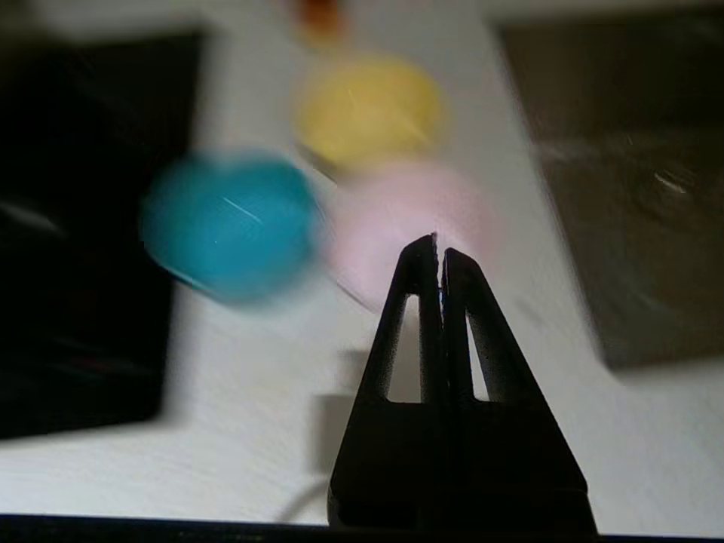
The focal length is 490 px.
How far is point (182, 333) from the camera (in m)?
0.349
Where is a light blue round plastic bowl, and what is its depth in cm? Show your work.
Pixel: (229, 210)
Endpoints: (229, 157), (229, 302)
Size in the image = 302 - 157 = 145 px
Real size: about 11.1 cm
Depth = focal length * real size / size in the image = 490 * 11.1 / 145 = 37.5 cm
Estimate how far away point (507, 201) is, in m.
0.392
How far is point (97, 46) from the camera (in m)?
0.478
